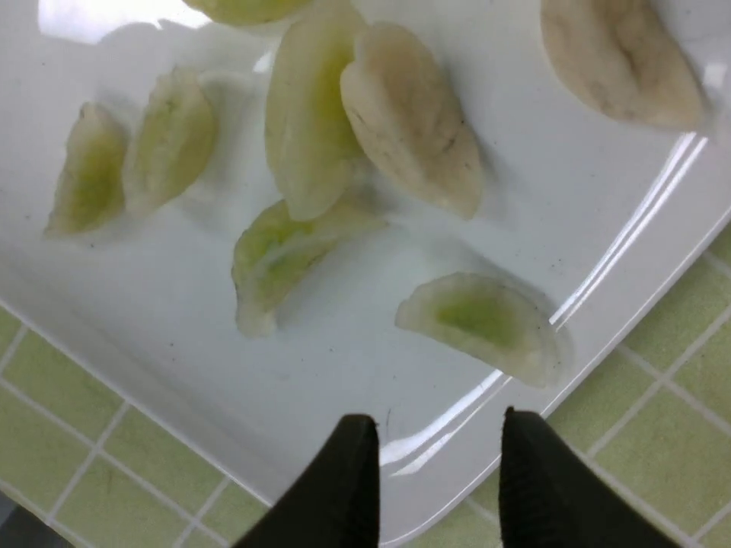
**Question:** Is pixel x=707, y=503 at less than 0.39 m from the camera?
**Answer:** yes

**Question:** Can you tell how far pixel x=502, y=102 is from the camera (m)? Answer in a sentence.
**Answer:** The camera sees pixel x=502, y=102 at a depth of 0.209 m.

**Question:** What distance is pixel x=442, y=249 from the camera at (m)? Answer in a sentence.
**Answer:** In this image, the depth of pixel x=442, y=249 is roughly 0.224 m.

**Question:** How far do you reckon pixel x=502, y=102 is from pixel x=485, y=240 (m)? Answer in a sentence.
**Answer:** Pixel x=485, y=240 lies at a distance from pixel x=502, y=102 of about 0.043 m.

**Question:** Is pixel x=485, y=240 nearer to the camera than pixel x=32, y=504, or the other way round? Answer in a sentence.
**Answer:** Of pixel x=32, y=504 and pixel x=485, y=240, the camera is closer to pixel x=485, y=240.

